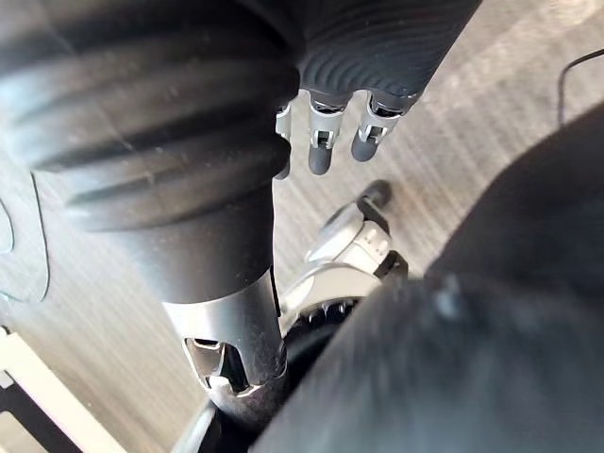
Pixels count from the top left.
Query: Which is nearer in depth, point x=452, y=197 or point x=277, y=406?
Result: Point x=277, y=406
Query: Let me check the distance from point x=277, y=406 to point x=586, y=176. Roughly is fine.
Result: 11cm
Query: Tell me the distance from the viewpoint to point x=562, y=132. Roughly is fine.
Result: 11cm
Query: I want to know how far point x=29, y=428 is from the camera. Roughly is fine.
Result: 105cm
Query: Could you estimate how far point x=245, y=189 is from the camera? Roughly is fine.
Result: 6cm
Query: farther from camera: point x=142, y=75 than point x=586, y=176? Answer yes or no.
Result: No
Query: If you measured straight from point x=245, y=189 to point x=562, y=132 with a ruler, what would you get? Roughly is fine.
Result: 13cm
